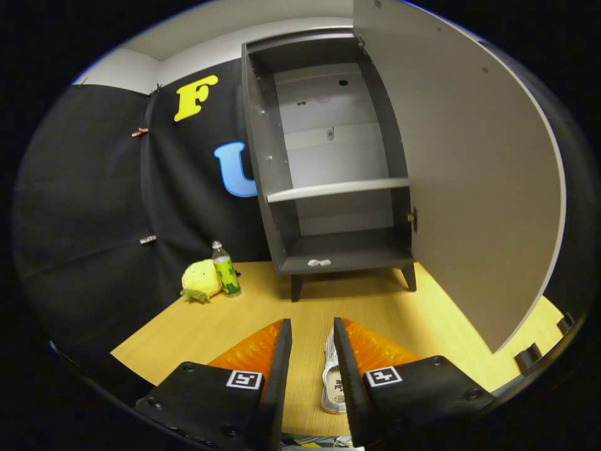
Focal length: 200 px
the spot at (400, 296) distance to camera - 0.471 m
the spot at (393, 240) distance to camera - 0.573 m
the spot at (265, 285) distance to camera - 0.660 m
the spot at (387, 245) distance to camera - 0.543 m
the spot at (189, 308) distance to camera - 0.542 m
